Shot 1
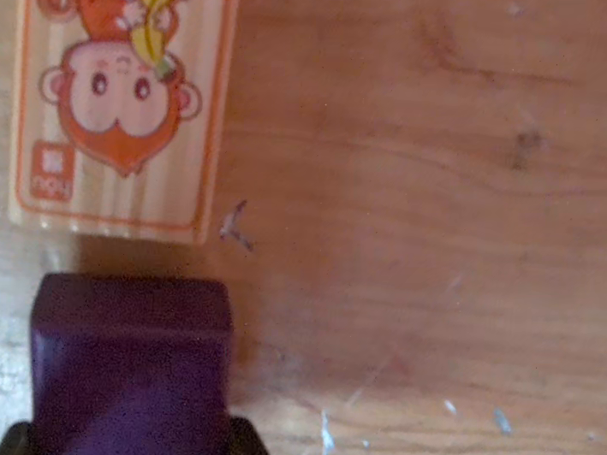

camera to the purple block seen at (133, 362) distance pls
Around 3.3 inches
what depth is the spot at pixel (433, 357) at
Around 4.5 inches
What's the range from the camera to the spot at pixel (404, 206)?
Around 4.0 inches
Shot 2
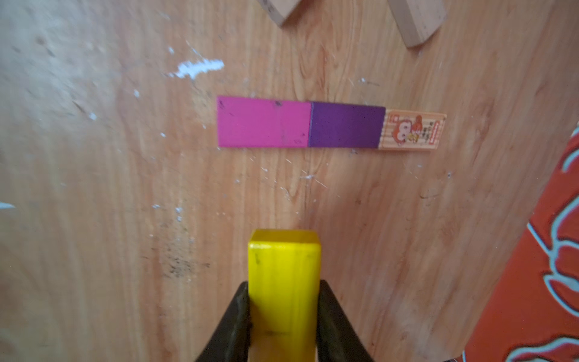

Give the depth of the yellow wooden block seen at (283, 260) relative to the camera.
Around 3.0 inches
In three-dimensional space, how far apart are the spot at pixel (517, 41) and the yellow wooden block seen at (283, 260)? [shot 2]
Around 10.9 inches
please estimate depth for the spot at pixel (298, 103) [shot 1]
Around 3.6 inches
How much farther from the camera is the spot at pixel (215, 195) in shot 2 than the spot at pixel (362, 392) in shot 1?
1.5 inches
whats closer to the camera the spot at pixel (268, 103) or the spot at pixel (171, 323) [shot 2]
The spot at pixel (268, 103)
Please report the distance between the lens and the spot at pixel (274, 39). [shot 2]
Around 5.2 inches
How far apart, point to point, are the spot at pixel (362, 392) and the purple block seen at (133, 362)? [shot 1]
Around 1.8 inches
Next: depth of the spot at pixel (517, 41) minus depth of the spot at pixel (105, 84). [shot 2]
Around 2.6 inches
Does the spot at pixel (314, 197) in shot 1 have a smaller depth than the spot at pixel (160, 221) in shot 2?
Yep
